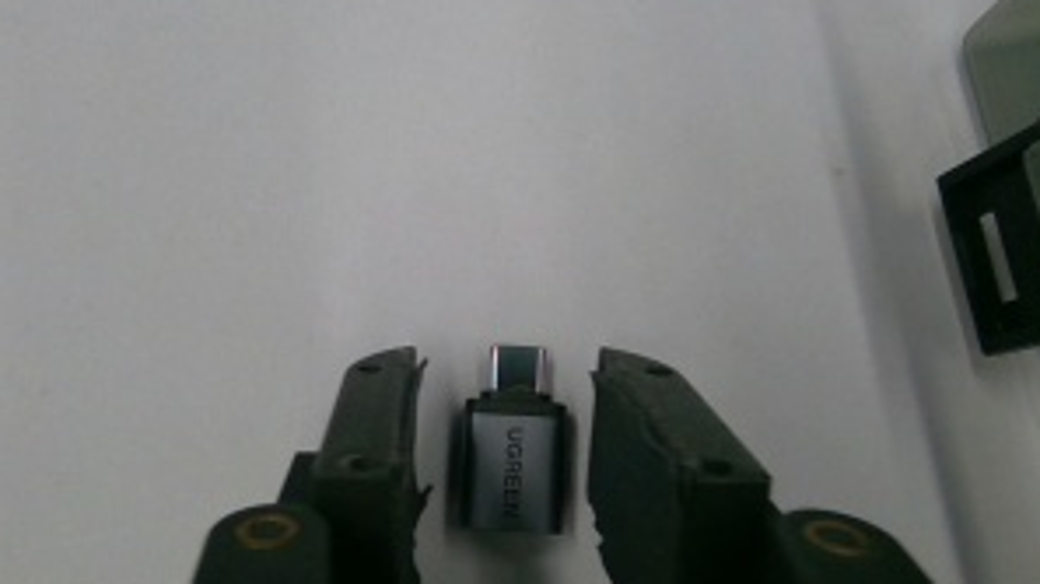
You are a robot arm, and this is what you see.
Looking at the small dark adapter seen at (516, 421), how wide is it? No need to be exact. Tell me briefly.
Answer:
Around 14 mm across.
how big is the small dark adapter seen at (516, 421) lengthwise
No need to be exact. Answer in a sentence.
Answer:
I'd put the small dark adapter seen at (516, 421) at 26 mm.
